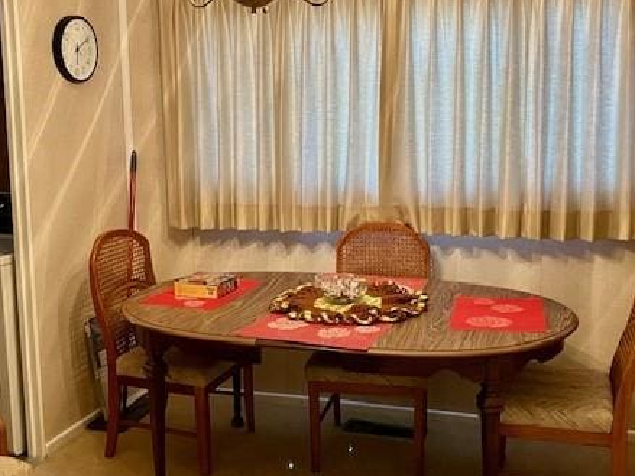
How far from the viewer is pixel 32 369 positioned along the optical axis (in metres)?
3.40

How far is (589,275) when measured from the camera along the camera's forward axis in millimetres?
3518

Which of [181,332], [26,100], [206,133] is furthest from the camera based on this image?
[206,133]

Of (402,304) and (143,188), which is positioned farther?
(143,188)

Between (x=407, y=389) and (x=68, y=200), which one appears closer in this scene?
(x=407, y=389)

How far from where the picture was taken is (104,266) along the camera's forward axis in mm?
3358

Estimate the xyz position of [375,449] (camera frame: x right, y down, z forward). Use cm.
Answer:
(27, 98, 351)

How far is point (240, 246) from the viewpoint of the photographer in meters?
4.05

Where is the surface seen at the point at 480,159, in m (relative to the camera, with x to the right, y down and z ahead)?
(0.76, -0.36, 3.50)

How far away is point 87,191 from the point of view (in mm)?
3716

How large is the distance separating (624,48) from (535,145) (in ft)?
1.78

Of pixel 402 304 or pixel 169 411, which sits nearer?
pixel 402 304

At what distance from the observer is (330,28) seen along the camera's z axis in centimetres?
362

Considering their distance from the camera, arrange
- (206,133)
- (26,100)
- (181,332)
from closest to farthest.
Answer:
1. (181,332)
2. (26,100)
3. (206,133)

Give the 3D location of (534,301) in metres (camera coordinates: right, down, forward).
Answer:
(0.87, 0.25, 3.03)

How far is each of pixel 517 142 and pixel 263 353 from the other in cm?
173

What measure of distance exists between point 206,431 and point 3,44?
72.7 inches

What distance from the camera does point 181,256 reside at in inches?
164

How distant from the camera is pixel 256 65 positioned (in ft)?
12.4

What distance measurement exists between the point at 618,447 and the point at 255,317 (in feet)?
4.49

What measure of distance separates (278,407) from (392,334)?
1.55 metres

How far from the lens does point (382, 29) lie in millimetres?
3545

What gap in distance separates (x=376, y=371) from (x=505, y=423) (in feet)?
1.69
